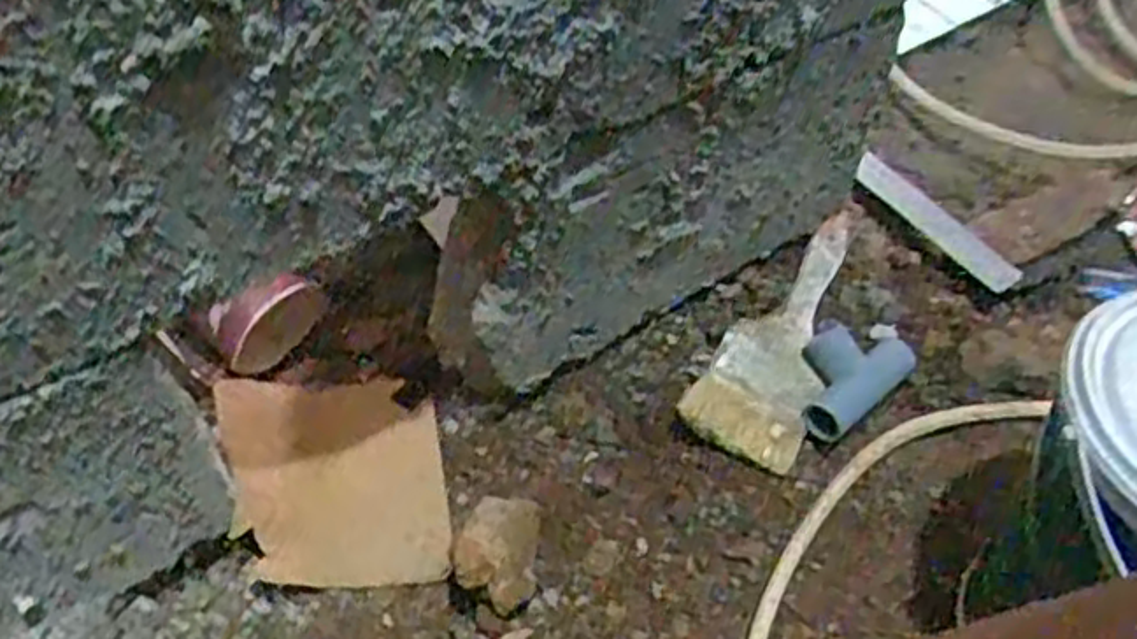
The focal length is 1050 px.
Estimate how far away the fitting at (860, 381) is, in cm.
68.9
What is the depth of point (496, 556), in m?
0.585
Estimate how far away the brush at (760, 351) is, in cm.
70.1
